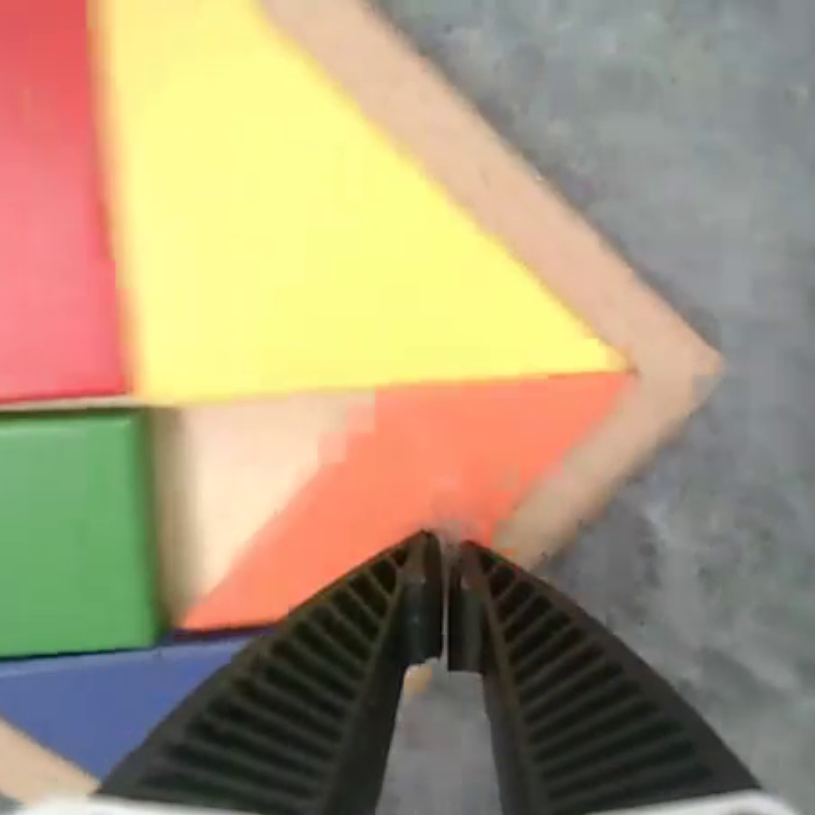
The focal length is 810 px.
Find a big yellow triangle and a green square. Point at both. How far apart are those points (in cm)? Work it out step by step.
Big yellow triangle: pixel (293, 253), depth ≈ 11.2 cm
Green square: pixel (31, 503), depth ≈ 11.5 cm
Gap in the image plane ≈ 5.1 cm
Depth gap = 11.5 - 11.2 = 0.3 cm
Straight-line distance = √(gap in the image plane² + depth gap²) = √(5.1² + 0.3²) = 5.1 cm
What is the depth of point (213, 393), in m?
0.115
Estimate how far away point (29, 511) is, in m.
0.116
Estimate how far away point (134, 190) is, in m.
0.108
